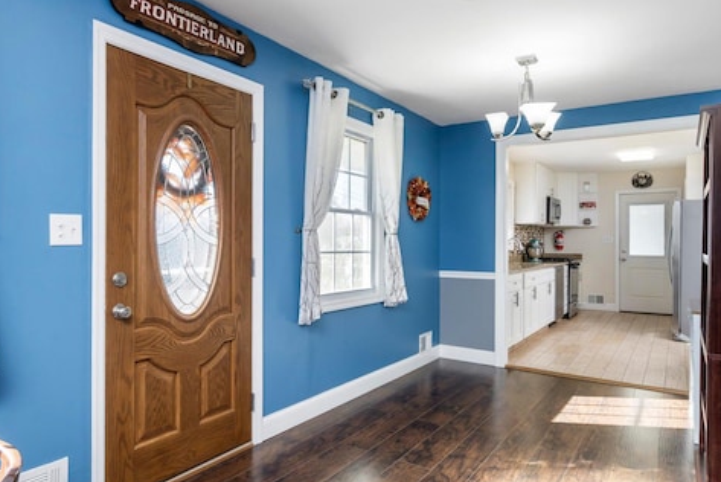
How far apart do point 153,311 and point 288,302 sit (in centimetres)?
103

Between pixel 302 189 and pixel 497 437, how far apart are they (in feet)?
6.60

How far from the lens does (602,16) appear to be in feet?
9.24

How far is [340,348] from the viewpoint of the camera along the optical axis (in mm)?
3792

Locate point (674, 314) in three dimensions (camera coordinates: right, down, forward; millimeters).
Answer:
(3936, 930, 6626)

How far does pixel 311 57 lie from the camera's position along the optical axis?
342 centimetres

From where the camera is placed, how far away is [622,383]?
4.47 metres

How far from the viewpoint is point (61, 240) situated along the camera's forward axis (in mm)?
2011

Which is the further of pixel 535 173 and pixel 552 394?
pixel 535 173

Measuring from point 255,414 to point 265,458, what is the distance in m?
0.27

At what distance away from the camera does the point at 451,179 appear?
5.32 metres

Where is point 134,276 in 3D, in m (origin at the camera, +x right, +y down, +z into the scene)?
(-1.04, 0.17, 2.30)

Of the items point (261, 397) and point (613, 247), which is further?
point (613, 247)

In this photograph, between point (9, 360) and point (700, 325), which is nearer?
point (9, 360)

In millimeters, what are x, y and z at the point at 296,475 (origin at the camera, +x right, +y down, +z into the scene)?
(-340, 1225, 2653)

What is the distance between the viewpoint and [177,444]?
250cm

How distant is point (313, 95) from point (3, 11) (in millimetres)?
1845

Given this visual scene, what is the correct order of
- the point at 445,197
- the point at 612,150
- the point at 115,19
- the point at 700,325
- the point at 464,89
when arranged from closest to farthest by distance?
the point at 115,19, the point at 700,325, the point at 464,89, the point at 445,197, the point at 612,150

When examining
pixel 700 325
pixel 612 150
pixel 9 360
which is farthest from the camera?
pixel 612 150

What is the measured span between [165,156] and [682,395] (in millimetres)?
4289

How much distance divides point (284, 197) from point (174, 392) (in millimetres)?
1332

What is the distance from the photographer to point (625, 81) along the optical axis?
390cm

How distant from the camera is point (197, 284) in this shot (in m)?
2.63
